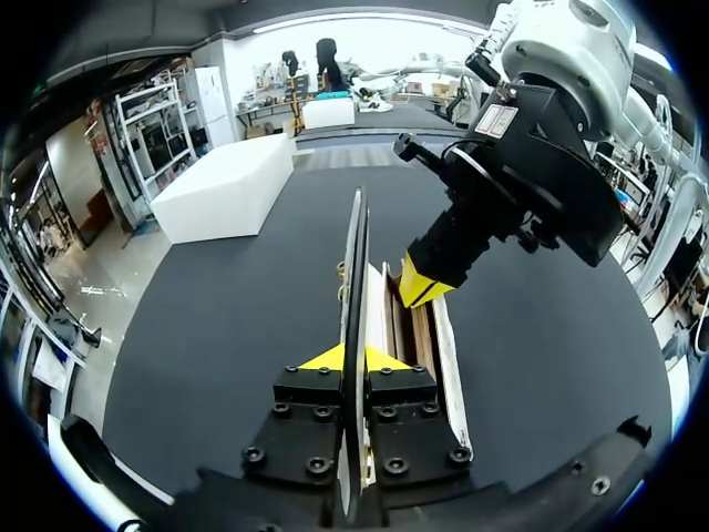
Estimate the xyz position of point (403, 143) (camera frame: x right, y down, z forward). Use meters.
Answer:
(0.028, -0.068, 0.117)

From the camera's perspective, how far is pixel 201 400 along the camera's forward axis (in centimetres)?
25.0

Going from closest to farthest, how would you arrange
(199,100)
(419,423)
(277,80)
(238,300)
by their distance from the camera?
(419,423)
(238,300)
(199,100)
(277,80)

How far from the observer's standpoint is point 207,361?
11.70 inches

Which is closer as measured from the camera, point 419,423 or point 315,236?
point 419,423

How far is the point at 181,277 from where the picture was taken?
17.12 inches

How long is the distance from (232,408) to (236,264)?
0.974ft

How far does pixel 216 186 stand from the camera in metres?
0.423

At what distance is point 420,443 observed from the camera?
0.175 ft

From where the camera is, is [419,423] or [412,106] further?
[412,106]

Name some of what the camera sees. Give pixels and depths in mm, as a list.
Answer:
- white block (227, 183): 421 mm

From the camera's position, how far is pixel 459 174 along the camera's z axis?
11.7 centimetres

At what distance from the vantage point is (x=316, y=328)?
0.340 metres

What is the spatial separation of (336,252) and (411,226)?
0.576ft

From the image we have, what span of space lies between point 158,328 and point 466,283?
600 millimetres

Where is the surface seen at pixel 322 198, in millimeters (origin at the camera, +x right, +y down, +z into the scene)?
(-84, -176, 610)

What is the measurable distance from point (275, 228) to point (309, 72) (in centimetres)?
488.4

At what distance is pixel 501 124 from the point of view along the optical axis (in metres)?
0.100
